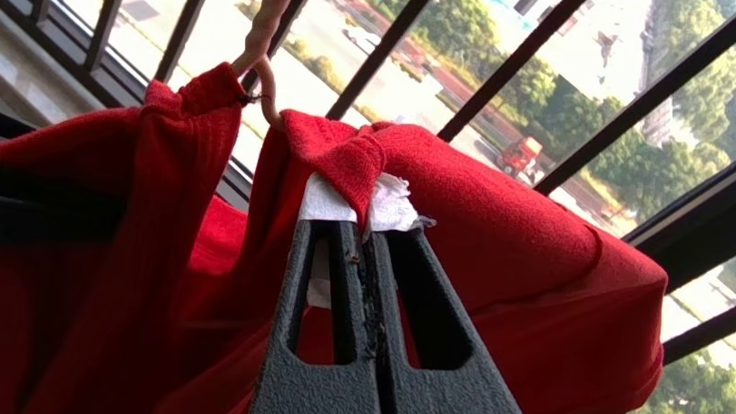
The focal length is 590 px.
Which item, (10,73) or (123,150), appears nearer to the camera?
(123,150)

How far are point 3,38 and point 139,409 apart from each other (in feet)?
3.336

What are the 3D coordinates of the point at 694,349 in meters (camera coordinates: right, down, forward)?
(0.410, 0.180, 0.789)

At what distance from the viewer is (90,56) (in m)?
0.946

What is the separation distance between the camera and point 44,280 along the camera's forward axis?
0.578 ft

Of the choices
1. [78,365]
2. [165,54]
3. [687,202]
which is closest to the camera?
[78,365]

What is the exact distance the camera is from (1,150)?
0.512ft

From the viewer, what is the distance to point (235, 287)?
16.8 cm

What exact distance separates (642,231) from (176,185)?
72.2 centimetres

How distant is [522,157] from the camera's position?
0.778m

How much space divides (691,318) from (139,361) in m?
0.788

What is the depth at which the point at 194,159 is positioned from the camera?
0.511 ft

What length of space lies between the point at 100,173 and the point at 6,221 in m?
0.028

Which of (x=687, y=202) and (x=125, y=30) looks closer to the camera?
(x=687, y=202)

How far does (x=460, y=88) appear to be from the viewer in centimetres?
75.6

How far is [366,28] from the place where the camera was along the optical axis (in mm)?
766

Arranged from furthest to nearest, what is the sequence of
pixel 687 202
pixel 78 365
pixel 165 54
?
pixel 165 54 → pixel 687 202 → pixel 78 365

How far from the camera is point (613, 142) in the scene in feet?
2.405

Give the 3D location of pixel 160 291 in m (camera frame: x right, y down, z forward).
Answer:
(-0.059, 0.024, 0.163)

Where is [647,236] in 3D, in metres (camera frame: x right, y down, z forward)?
(0.331, 0.035, 0.744)

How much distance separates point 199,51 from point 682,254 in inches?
28.21

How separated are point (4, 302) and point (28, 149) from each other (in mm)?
55

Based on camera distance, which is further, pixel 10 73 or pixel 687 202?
pixel 10 73
